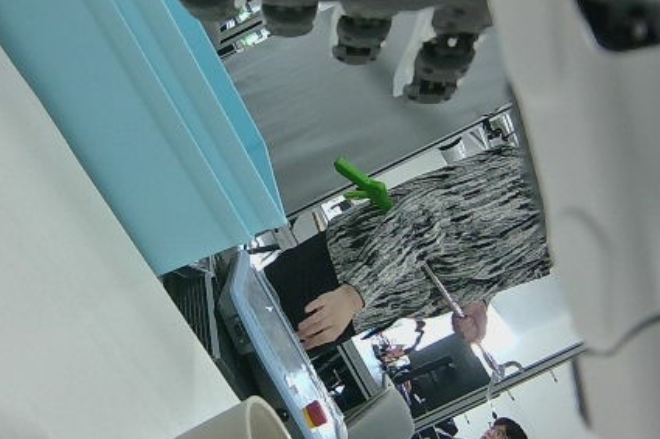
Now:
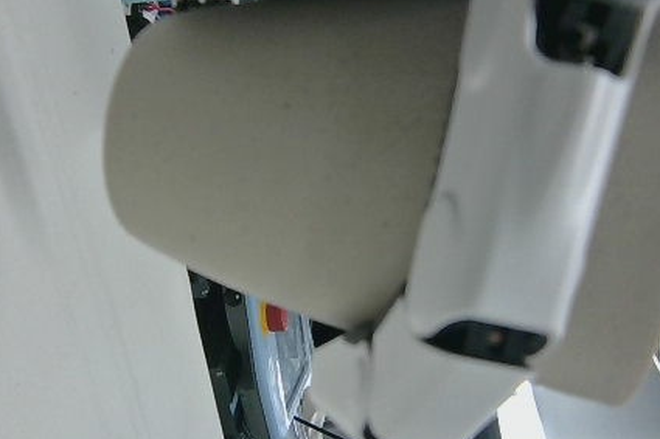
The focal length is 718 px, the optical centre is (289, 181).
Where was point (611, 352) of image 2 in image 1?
out of view
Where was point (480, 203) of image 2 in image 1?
moved
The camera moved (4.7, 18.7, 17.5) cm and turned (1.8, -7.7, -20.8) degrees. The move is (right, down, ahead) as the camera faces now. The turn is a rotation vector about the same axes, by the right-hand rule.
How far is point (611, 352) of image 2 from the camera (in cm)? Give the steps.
In image 1: out of view, so can't triangulate
Depth by eye ≈ 9.8 cm
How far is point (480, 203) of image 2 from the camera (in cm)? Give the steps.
In image 1: it moved, so can't triangulate
Depth by eye ≈ 8.0 cm
